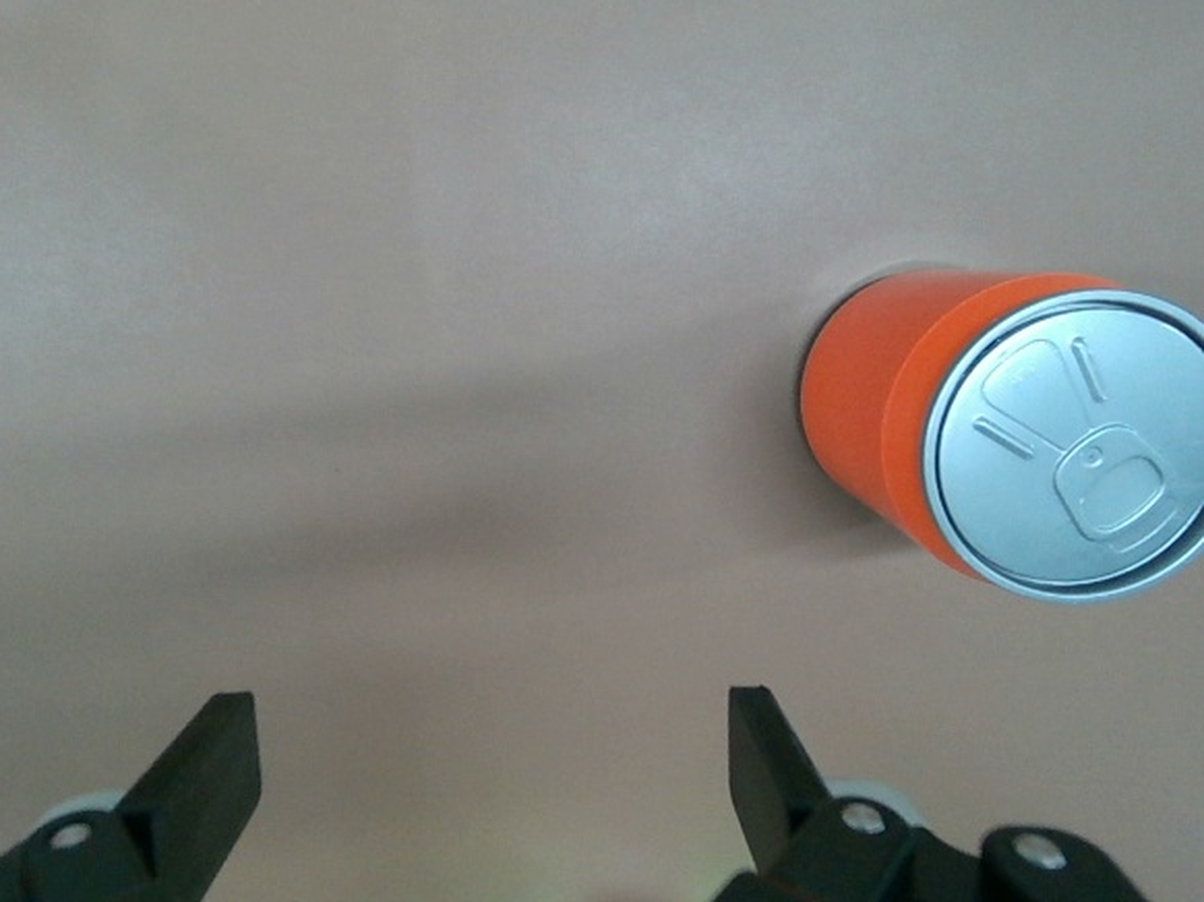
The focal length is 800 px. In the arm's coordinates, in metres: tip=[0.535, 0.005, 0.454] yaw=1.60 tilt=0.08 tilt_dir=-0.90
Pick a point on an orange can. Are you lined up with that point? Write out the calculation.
Orange can: pixel (1008, 414)
Going straight down, the gripper lands at: (563, 389)
Gap right in the picture ≈ 0.233 m
Gap up in the picture ≈ 0.012 m, ignoring height (the point only appears below the landing spot because of the viewpoint)
Picture right, in the arm's axes = (cos(yaw), sin(yaw)) = (cos(1.60), sin(1.60)) = (-0.029, 1.000)
Picture up, in the arm's axes = (-sin(yaw), cos(yaw)) = (-1.000, -0.029)
Move = gap right × picture right + gap up × picture up = 0.233 × (-0.029, 1.000) + 0.012 × (-1.000, -0.029) = (-0.019, 0.233) m
Target = tip + move = (0.535, 0.005) + (-0.019, 0.233) = (0.516, 0.238) m
Distance to move = √((-0.019)² + 0.233²) = 0.234 m
Lined up (within 0.02 m)? 0.234 ≥ 0.02, so no
